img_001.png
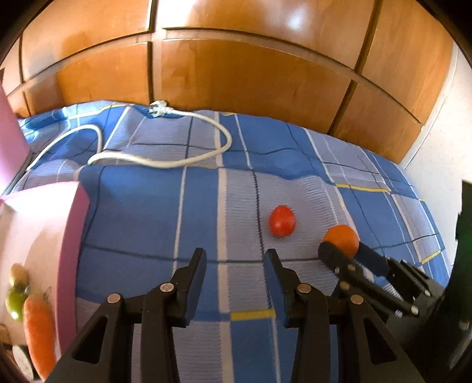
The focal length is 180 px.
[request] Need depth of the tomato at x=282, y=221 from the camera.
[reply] Approximately 0.162 meters
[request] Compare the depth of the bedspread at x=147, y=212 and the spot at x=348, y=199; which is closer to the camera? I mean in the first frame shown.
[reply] The bedspread at x=147, y=212
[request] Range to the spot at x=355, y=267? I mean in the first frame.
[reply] Approximately 0.106 meters
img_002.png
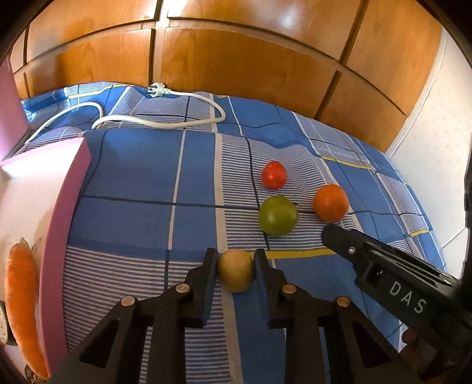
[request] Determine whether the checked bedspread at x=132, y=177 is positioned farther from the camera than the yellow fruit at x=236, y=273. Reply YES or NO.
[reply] YES
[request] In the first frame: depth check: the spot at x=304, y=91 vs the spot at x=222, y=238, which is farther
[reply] The spot at x=304, y=91
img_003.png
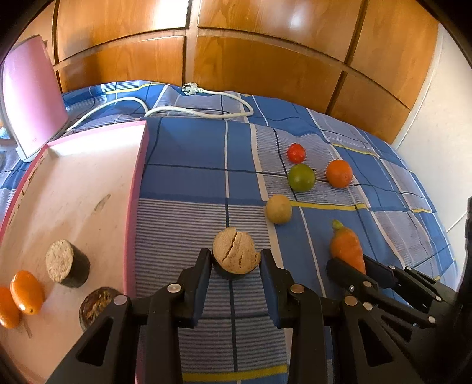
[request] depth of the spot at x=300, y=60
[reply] Approximately 0.305 meters
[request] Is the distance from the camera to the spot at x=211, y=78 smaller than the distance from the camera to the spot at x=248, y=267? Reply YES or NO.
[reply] NO
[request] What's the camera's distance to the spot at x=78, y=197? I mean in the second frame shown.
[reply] Approximately 0.123 meters
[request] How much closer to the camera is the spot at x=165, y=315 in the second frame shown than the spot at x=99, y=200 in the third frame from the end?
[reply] 0.095 meters
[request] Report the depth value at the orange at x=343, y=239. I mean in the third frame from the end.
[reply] Approximately 0.145 meters
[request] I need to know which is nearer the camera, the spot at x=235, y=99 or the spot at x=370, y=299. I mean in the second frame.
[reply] The spot at x=370, y=299
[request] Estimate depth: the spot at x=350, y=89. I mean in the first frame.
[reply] Approximately 0.266 meters
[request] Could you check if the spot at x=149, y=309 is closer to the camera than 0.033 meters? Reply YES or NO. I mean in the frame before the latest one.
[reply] NO
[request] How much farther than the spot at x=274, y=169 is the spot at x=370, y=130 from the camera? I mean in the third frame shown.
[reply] Approximately 0.228 meters
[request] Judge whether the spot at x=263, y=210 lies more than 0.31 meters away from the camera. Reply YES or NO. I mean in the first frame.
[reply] NO
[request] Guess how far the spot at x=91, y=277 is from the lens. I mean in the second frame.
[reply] Approximately 0.092 meters
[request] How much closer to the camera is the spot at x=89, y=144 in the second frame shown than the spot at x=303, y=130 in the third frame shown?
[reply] 0.145 meters
